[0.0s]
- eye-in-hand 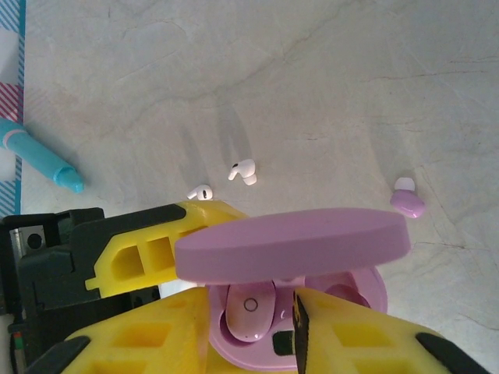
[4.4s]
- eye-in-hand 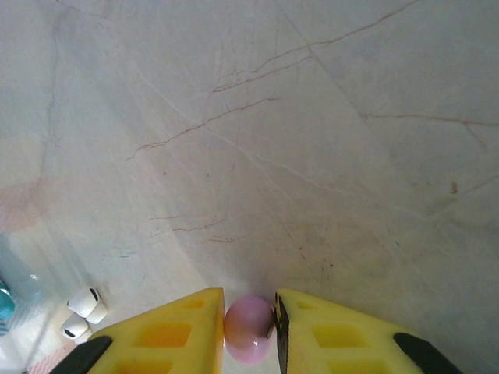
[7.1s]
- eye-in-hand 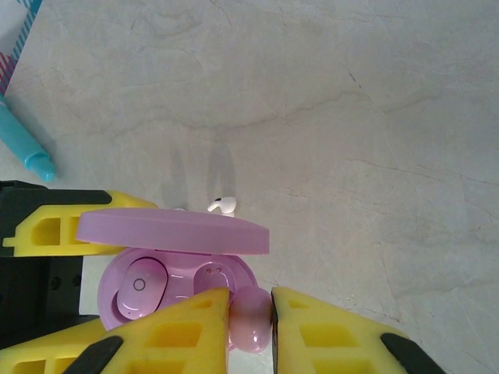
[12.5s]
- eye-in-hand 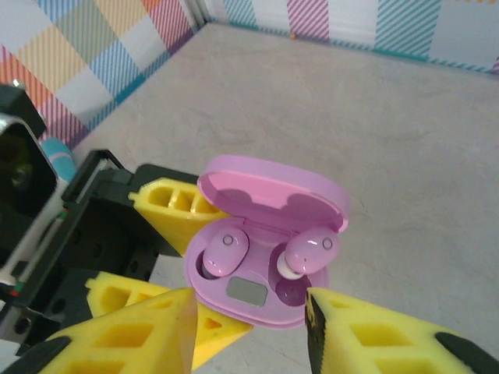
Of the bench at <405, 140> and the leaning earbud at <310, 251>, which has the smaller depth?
The leaning earbud.

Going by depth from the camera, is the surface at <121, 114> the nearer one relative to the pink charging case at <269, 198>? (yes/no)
No.

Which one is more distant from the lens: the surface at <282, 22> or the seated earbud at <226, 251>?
The surface at <282, 22>.

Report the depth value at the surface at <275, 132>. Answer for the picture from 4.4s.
75 millimeters.

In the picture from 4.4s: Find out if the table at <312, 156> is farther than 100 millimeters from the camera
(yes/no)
No.

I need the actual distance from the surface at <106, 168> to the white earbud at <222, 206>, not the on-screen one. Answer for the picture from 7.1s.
178 millimeters.

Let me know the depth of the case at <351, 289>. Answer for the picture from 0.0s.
96 millimeters.

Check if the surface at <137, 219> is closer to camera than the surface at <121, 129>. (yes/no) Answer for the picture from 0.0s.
Yes.

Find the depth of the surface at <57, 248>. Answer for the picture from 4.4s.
209 millimeters.

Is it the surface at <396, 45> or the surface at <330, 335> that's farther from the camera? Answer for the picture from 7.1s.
The surface at <396, 45>.

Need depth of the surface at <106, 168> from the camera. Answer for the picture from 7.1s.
375 millimeters.

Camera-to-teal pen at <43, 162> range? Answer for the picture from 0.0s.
426 millimeters.

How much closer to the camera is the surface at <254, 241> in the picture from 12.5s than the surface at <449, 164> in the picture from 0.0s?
69 millimeters.

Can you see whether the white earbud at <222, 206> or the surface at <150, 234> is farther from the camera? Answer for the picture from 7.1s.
The white earbud at <222, 206>.

